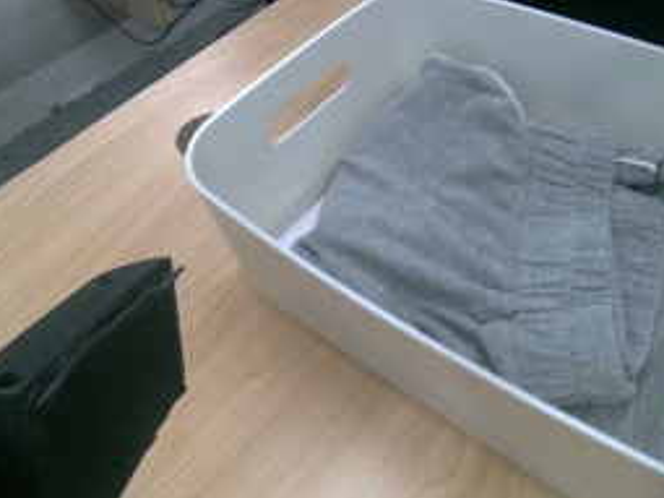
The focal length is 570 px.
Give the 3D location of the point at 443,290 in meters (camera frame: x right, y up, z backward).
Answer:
(0.052, -0.019, -0.261)

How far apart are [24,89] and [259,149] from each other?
1456 mm

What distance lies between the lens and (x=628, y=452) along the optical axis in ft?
0.512

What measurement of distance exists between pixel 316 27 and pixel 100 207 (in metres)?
0.239

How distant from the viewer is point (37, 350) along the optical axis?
0.067 meters

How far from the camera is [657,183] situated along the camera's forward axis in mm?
294

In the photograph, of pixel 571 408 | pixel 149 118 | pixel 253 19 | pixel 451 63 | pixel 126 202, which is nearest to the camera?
pixel 571 408

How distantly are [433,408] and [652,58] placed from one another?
0.678 feet

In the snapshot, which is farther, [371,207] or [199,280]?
[199,280]

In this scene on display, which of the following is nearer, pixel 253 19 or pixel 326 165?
pixel 326 165

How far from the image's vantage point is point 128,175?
39.3cm

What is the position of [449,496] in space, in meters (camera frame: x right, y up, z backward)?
(0.052, -0.109, -0.246)

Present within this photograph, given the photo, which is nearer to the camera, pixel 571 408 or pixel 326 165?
pixel 571 408

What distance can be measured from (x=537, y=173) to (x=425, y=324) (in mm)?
100

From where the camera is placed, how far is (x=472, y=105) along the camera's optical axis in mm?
323

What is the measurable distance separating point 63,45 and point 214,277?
155.6cm

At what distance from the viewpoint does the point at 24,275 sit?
1.142ft

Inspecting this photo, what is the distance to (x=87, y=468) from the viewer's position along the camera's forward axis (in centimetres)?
7.0

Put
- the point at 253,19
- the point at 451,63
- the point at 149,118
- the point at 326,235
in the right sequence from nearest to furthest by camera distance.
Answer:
the point at 326,235
the point at 451,63
the point at 149,118
the point at 253,19

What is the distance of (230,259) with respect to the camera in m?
0.339

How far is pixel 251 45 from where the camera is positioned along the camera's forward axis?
47.7cm

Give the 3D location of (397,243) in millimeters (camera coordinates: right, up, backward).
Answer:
(33, 3, -282)
